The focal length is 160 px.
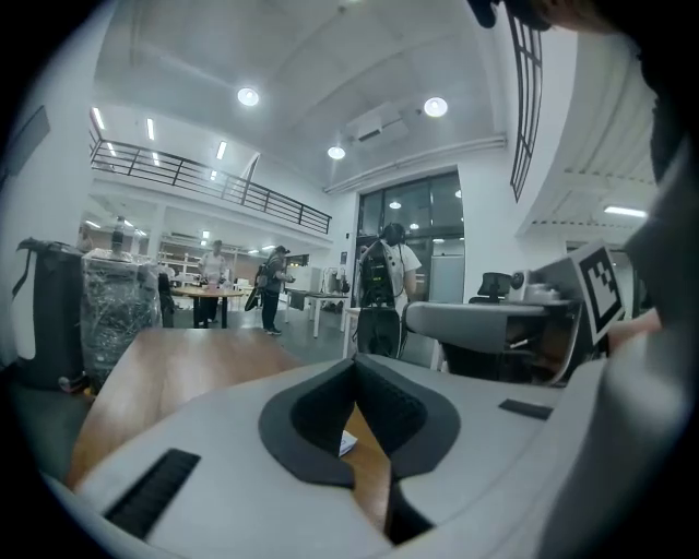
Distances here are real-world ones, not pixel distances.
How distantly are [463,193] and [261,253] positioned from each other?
6850 millimetres

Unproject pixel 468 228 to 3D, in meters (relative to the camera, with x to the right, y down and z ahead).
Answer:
(2.804, -1.168, 3.374)

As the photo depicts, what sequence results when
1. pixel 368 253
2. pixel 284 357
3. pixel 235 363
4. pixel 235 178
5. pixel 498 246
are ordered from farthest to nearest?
pixel 235 178
pixel 498 246
pixel 368 253
pixel 284 357
pixel 235 363

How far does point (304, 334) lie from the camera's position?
9.684 feet

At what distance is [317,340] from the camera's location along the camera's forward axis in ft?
9.032

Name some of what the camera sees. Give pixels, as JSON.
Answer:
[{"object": "pack", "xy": [345, 443]}]

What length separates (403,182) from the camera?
15.808ft

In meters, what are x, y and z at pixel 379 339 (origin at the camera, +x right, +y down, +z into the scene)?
(0.190, 0.408, 1.040)

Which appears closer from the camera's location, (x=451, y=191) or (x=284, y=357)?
(x=284, y=357)

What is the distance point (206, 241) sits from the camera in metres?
3.925

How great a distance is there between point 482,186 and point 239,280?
8.064 meters

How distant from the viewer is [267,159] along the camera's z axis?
428.6 cm

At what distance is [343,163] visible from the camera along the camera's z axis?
5.019 m

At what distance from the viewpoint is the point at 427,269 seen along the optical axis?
14.228ft

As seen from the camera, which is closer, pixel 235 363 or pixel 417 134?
pixel 235 363

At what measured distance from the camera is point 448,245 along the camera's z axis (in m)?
3.979

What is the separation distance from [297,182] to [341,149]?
6.476ft

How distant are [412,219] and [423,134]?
2547mm
